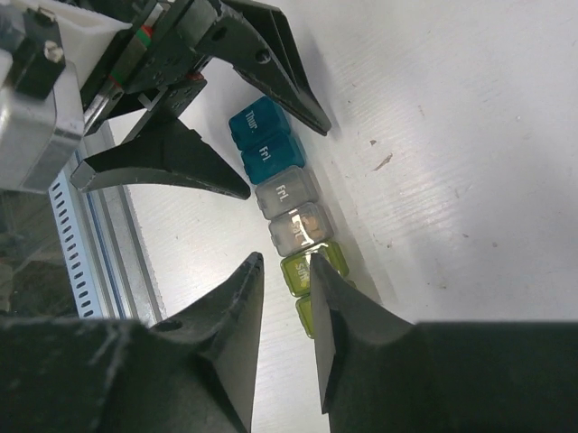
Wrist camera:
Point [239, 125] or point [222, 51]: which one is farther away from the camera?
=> point [239, 125]
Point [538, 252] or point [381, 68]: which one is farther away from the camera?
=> point [381, 68]
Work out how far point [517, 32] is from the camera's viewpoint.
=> 0.208 meters
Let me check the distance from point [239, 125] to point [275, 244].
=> 0.094 meters
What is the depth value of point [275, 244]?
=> 0.250 meters
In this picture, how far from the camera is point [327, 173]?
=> 0.258 meters
